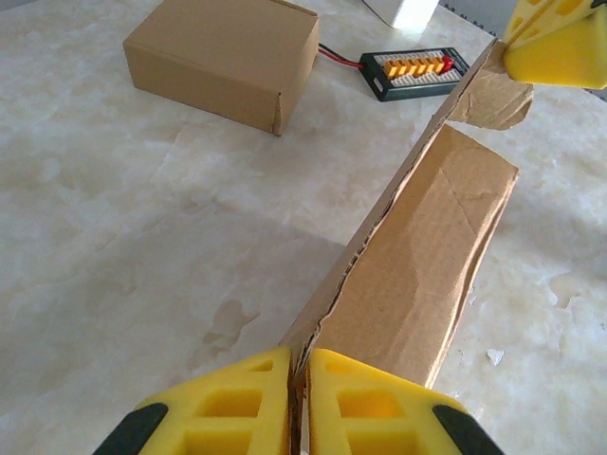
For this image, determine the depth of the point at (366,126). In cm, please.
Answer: 41.3 centimetres
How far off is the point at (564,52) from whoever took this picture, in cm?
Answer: 14.2 centimetres
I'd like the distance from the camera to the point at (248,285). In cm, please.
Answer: 29.5 centimetres
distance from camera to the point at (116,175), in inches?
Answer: 12.8 inches
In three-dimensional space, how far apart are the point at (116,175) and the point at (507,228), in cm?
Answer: 37.6 centimetres
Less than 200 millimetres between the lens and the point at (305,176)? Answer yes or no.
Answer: No
